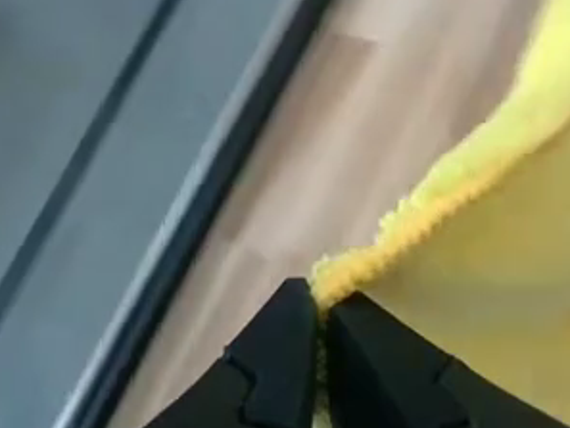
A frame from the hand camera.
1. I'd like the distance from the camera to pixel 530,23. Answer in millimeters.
398 millimeters.
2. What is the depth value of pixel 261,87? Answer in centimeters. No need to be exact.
45 centimeters.
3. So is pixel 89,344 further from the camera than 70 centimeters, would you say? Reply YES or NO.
YES.
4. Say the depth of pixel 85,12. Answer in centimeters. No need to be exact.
202 centimeters.
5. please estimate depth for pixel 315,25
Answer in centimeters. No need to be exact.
47 centimeters.
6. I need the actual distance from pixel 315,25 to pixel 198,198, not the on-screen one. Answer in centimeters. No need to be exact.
16 centimeters.
